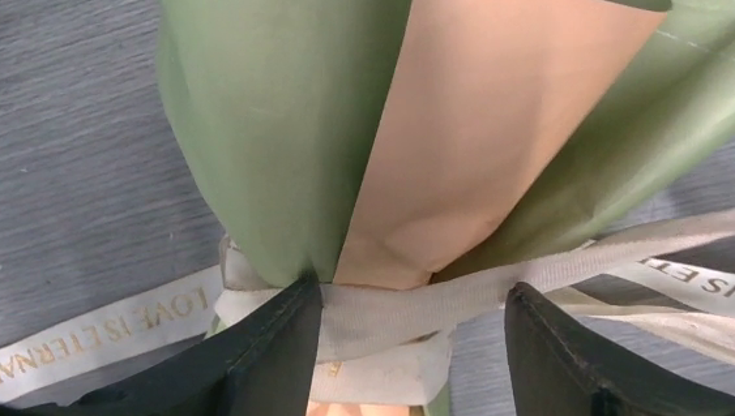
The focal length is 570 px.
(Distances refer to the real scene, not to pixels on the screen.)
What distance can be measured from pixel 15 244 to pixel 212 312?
89 mm

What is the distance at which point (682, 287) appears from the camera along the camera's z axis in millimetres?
198

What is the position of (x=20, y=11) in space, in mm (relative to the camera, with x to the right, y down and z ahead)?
(-132, -75, 229)

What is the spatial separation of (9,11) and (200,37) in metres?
0.161

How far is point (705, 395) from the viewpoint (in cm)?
7.0

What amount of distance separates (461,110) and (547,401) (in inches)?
2.23

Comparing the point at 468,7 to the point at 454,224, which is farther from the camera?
the point at 454,224

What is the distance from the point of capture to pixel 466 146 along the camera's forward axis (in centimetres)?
11.6

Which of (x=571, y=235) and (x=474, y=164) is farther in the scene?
(x=571, y=235)

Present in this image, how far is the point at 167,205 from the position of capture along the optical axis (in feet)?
0.770

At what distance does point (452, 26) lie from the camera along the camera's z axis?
0.324ft

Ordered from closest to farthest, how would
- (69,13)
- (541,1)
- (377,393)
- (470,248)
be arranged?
1. (541,1)
2. (470,248)
3. (377,393)
4. (69,13)

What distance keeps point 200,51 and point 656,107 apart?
0.359 feet

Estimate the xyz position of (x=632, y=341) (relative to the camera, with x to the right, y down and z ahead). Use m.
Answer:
(0.105, 0.053, 0.213)

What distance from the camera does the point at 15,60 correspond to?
23.4cm

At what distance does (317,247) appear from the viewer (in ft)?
0.465

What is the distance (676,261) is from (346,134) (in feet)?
0.483

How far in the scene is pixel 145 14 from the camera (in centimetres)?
22.1

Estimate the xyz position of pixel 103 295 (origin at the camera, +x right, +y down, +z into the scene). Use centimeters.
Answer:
(-11.1, 3.7, 24.9)

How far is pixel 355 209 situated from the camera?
130mm

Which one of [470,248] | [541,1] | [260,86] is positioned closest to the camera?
[541,1]

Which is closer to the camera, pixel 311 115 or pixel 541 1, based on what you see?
pixel 541 1

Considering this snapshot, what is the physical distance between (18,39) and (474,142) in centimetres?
20.1
